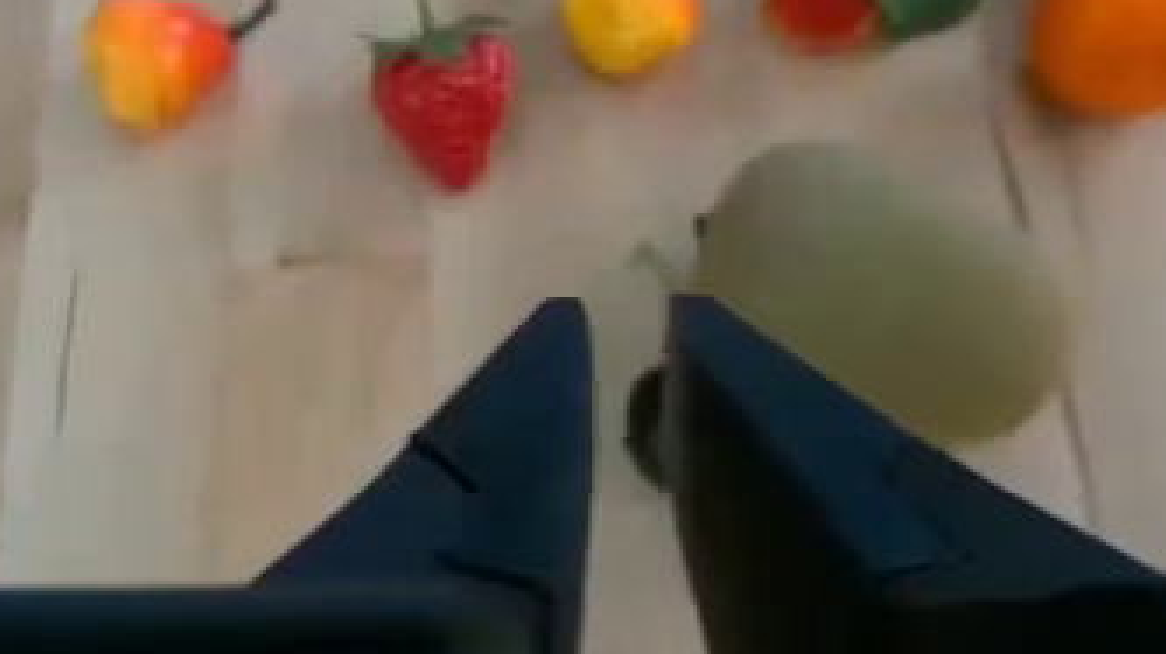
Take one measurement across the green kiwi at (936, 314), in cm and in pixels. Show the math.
Actual size ≈ 6.9 cm
Edges: (733, 182), (1053, 390)
Size in pixels = √((1053 − 733)² + (390 − 182)²) = 382 px
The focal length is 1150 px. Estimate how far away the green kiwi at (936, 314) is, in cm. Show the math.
Depth = focal length × actual size ÷ size in pixels = 1150 × 6.9 ÷ 382 = 20.8 cm
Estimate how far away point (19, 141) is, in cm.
26.2
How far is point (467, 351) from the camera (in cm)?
24.2
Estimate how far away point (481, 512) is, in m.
0.066
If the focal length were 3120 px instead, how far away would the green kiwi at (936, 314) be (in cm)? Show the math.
Depth = focal length × actual size ÷ size in pixels = 3120 × 6.9 ÷ 382 = 56.4 cm
